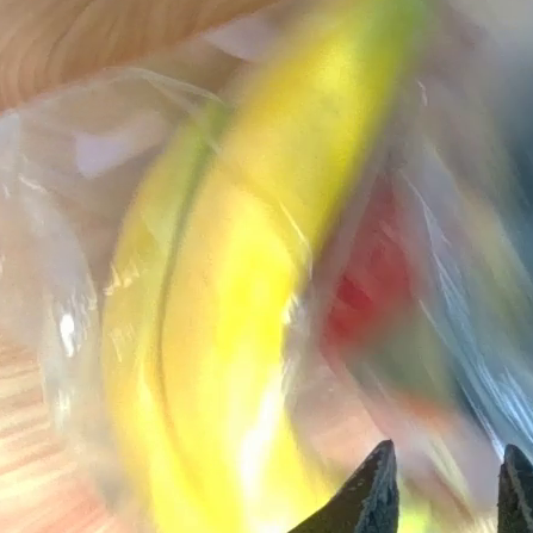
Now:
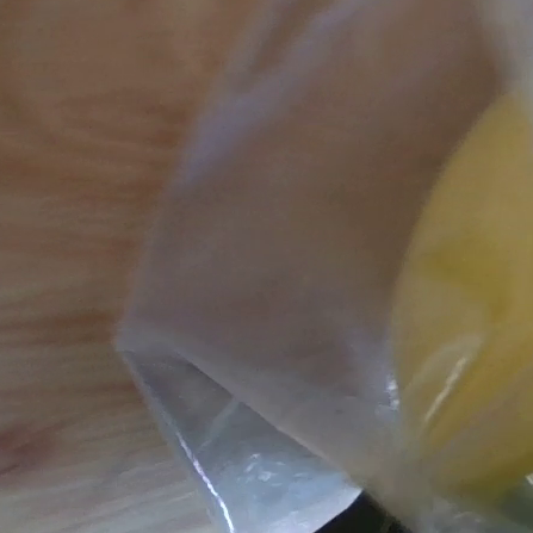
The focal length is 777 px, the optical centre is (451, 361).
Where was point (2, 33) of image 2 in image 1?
out of view
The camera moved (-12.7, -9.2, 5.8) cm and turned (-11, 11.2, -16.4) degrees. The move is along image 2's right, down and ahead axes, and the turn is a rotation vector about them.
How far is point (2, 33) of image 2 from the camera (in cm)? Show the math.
Match in image 1: out of view, so can't triangulate
Estimated depth ≈ 5.7 cm
